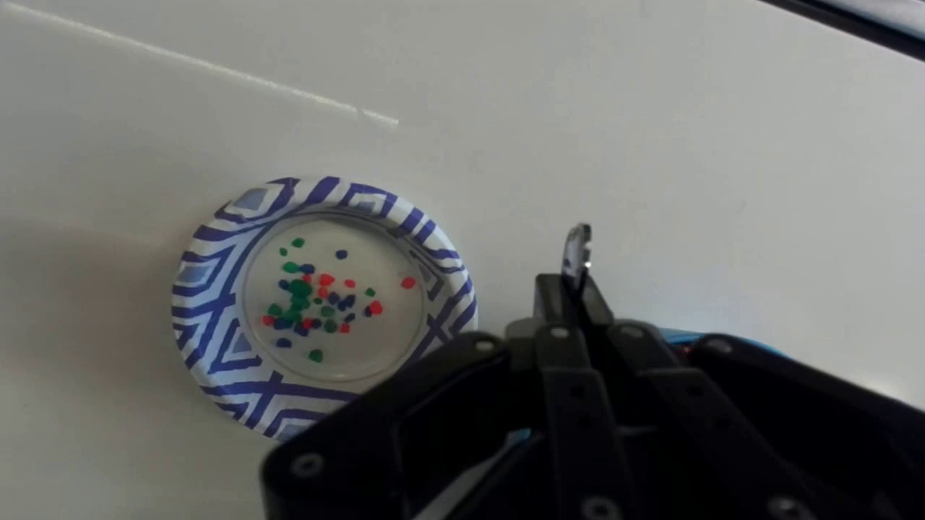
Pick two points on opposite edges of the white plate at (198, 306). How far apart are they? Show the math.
Physical size ≈ 14.2 cm
Opposite edges: (184, 361), (431, 219)
Size in the image = √((431 - 184)² + (361 - 219)²) = 285 px
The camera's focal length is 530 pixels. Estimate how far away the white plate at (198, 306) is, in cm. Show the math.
Depth = focal length × physical size / size in the image = 530 × 14.2 / 285 = 26.4 cm
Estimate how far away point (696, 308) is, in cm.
31.9
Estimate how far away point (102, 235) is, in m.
0.280
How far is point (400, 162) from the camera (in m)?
0.277
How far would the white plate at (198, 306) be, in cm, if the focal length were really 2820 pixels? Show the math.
Depth = focal length × physical size / size in the image = 2820 × 14.2 / 285 = 140.5 cm
